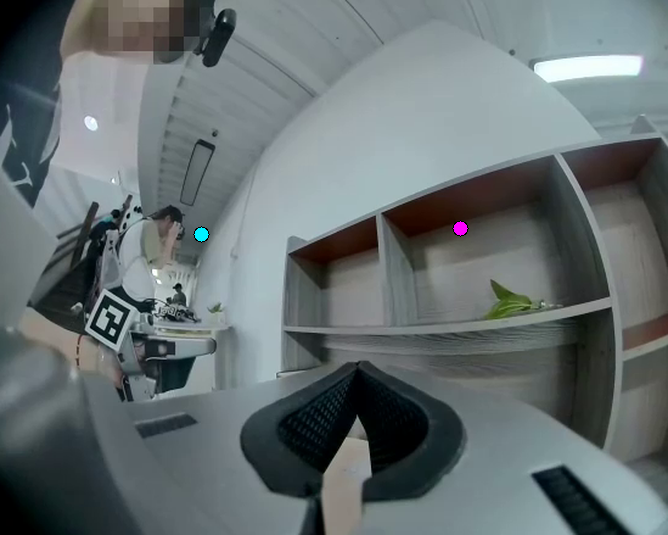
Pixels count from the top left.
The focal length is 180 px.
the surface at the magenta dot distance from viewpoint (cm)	32.3
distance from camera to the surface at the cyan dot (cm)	334.9
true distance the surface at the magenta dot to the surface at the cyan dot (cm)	426.2
